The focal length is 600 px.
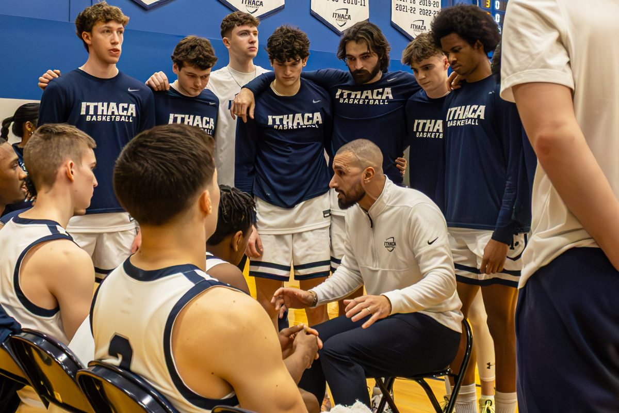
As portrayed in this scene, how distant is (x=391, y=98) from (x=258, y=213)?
1.15 metres

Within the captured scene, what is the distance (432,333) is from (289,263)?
1579 millimetres

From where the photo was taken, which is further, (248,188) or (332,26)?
(332,26)

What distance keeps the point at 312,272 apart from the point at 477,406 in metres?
1.30

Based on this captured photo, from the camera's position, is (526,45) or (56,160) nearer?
(526,45)

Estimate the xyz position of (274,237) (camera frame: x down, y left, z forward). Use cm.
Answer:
(20, 23, 402)

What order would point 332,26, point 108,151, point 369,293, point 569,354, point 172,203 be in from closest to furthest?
point 569,354 < point 172,203 < point 369,293 < point 108,151 < point 332,26

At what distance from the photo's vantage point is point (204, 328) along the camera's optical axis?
125 centimetres

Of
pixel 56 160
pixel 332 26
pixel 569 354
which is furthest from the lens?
pixel 332 26

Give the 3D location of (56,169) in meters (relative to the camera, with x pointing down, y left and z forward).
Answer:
(-0.15, 1.02, 2.45)

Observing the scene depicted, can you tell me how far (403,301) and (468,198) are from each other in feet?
3.01

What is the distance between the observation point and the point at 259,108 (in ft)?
13.1

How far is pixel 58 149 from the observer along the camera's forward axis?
248 centimetres

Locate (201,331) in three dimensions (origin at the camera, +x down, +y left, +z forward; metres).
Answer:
(0.26, 0.22, 1.25)

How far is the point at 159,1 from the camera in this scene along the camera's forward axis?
21.5 feet

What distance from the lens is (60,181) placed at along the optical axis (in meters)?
2.45

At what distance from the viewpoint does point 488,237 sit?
313 centimetres

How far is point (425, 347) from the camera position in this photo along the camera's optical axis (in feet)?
8.54

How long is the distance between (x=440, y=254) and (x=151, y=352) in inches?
66.2

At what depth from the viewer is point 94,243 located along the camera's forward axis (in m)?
3.75

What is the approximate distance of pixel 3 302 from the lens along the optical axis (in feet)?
6.82

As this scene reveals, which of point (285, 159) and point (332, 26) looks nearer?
point (285, 159)

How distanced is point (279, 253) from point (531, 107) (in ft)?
9.70
